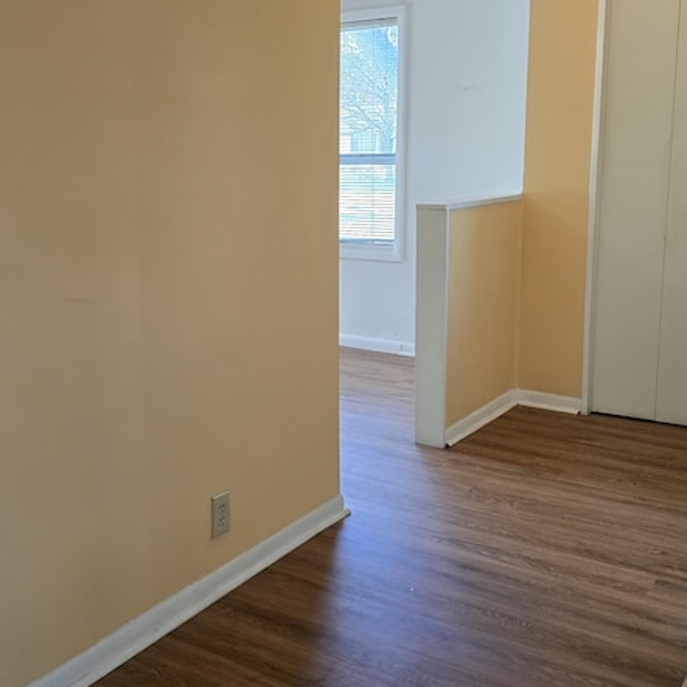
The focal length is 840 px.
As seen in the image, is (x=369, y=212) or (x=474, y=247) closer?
(x=474, y=247)

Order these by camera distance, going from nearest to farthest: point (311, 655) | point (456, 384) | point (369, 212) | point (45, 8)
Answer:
point (45, 8)
point (311, 655)
point (456, 384)
point (369, 212)

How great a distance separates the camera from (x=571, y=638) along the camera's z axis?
2.39 m

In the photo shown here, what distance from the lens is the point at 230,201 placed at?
240 cm

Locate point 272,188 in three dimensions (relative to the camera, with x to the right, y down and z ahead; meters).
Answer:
(-0.22, -0.48, 2.57)

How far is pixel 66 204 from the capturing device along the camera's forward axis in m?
1.89

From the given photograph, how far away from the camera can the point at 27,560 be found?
193 cm

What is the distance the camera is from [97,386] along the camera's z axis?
2.05 metres

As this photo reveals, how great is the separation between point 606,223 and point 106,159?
2.92m

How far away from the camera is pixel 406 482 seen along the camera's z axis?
3.44 m

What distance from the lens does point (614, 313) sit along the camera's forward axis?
428 centimetres

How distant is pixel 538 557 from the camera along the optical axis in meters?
2.84

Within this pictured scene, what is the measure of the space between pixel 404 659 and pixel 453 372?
177 cm

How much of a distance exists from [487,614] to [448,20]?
377 centimetres

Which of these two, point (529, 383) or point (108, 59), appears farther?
point (529, 383)

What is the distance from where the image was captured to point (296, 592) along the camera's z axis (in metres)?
2.58

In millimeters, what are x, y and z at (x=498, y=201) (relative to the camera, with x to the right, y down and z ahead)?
(745, -690, 4103)

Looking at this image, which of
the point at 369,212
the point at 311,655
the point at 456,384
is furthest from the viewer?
the point at 369,212

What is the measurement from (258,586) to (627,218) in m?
2.63

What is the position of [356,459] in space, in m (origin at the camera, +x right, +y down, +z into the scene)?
(0.05, 0.50, 3.69)

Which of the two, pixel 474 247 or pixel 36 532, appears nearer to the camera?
pixel 36 532

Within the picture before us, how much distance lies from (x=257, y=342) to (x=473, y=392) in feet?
5.74

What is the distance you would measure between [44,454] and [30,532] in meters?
0.18
